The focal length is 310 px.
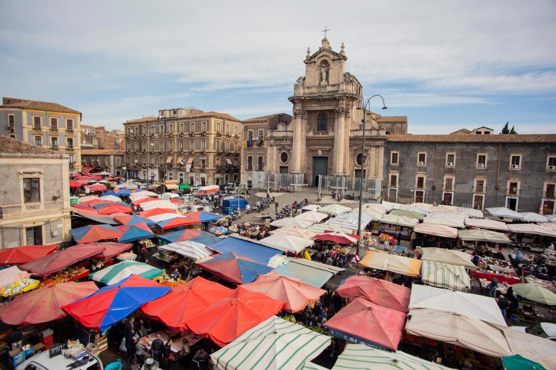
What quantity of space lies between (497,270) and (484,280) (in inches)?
64.7

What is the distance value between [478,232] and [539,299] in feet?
25.6

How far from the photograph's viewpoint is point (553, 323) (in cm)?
1077

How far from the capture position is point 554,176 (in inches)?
1102

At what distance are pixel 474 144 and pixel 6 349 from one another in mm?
35426

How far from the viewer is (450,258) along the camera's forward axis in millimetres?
13664

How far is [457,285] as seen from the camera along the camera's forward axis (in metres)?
11.2

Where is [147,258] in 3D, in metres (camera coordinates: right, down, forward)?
(-6.86, 3.87, 16.61)

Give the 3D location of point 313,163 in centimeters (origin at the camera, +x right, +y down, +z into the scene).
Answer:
(436, -264, 3834)

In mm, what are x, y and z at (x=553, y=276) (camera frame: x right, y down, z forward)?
(13294, 4400, 15188)

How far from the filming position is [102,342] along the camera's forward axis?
9219mm

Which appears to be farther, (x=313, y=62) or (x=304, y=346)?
(x=313, y=62)

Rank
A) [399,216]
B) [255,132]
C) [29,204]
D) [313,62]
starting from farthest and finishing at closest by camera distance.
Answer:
[255,132] → [313,62] → [399,216] → [29,204]

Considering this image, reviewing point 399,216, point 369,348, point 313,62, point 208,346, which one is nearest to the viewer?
point 369,348

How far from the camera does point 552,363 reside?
22.9ft

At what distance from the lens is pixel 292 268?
12.5m

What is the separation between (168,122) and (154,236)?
3837 cm

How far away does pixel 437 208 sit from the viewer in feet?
86.2

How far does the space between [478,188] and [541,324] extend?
960 inches

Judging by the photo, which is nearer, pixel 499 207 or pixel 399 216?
pixel 399 216

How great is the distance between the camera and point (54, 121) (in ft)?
136

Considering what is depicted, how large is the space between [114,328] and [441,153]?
104ft

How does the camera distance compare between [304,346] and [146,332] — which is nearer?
[304,346]
